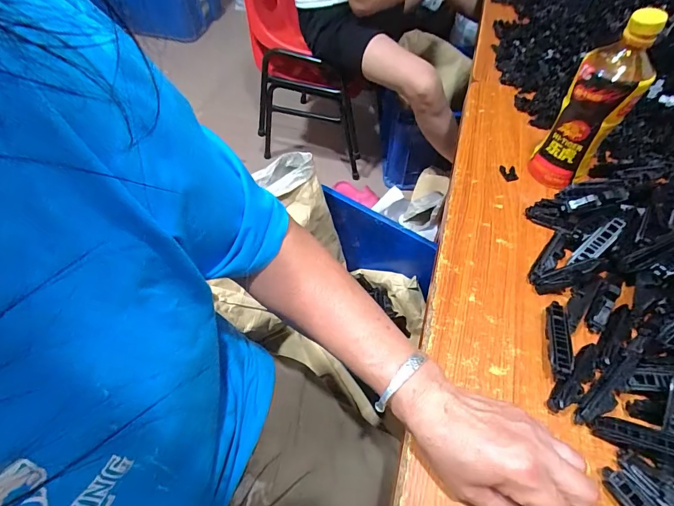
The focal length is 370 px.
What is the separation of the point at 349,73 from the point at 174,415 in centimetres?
102.0

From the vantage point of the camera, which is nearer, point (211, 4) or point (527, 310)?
point (527, 310)

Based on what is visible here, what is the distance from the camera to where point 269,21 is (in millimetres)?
1210

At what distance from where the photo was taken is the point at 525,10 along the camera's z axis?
769mm

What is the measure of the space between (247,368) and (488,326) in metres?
0.27

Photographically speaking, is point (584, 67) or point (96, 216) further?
point (584, 67)

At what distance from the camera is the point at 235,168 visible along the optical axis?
314 mm

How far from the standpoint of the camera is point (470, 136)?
1.830ft

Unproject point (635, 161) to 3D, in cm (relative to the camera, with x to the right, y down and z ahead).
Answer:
(40.8, -12.5, 49.6)

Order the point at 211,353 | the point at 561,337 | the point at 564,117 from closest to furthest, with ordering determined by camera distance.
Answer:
1. the point at 211,353
2. the point at 561,337
3. the point at 564,117

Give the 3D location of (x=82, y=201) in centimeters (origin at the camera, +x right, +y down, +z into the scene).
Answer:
(-12.4, -2.5, 18.8)

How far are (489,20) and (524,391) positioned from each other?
2.559ft

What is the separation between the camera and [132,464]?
246 millimetres

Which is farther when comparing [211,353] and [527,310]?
[527,310]

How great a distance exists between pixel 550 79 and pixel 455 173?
26.0cm

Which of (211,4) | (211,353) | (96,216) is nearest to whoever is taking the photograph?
(96,216)

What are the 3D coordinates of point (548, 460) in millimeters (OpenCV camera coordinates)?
(149, 146, 257)

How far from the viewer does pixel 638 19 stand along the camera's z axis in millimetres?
345

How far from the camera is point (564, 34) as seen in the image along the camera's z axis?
24.29 inches

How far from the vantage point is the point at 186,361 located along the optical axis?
11.31 inches

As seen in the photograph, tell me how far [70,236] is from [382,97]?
1.49 meters

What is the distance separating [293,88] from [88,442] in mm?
1145

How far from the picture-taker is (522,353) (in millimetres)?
361
